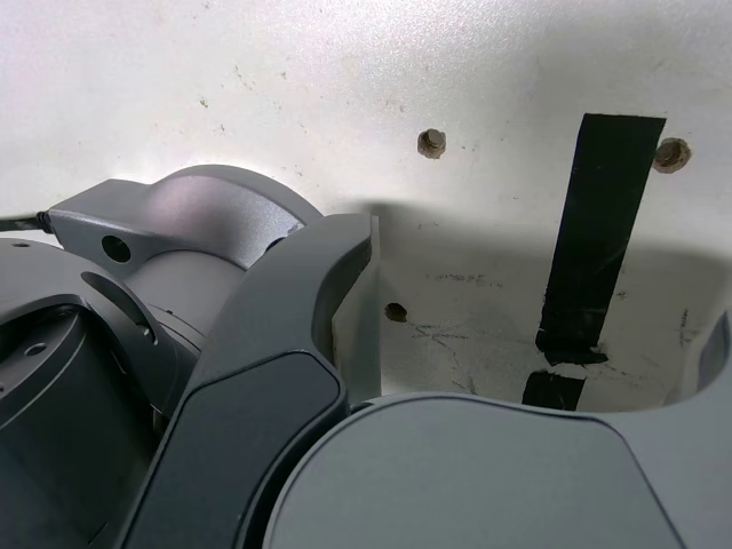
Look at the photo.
Euclidean the spot at (405,342)–the spot at (665,81) (cm):
11.4
distance camera to the spot at (645,174) (cm):
11.6
camera range to the spot at (665,81) (cm):
10.3
larger camera distance the spot at (405,342) or the spot at (554,307):
spot at (405,342)
depth order the spot at (430,37) vs the spot at (467,256) - farther:
spot at (467,256)
distance camera to the spot at (176,26) (cm):
13.3
